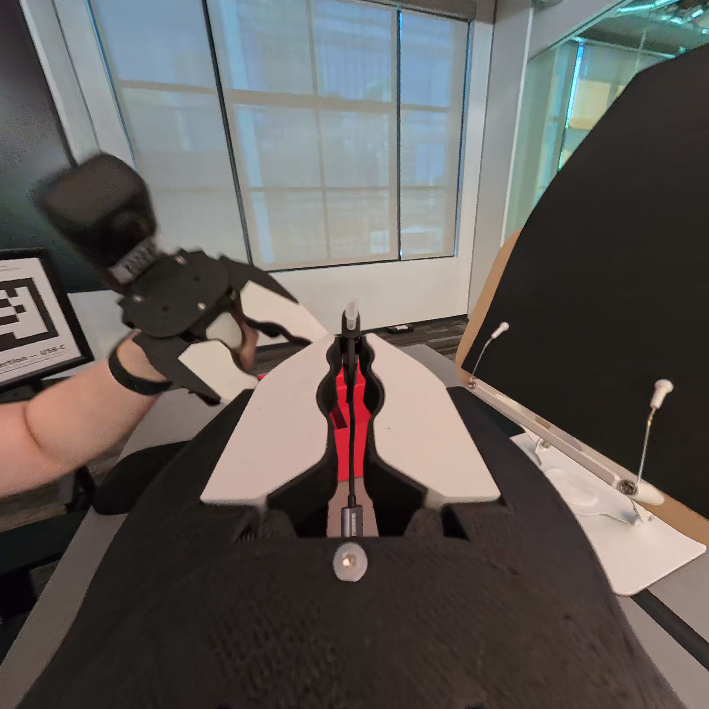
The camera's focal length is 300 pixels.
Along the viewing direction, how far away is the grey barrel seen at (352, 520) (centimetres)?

16.5 centimetres

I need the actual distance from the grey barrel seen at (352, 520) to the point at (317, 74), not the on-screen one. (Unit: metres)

3.373 metres

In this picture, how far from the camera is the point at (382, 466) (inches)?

2.8 inches

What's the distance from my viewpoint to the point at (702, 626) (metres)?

0.271 metres

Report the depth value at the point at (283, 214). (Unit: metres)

2.752 metres

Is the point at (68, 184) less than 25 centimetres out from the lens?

yes

